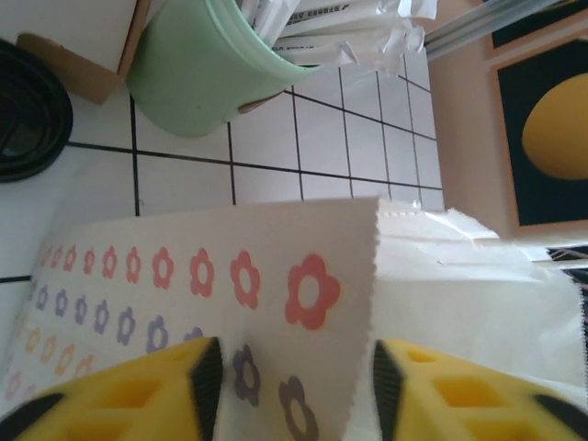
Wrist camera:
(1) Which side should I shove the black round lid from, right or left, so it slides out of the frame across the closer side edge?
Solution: Right.
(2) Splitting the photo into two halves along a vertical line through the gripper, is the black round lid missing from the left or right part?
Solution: Right.
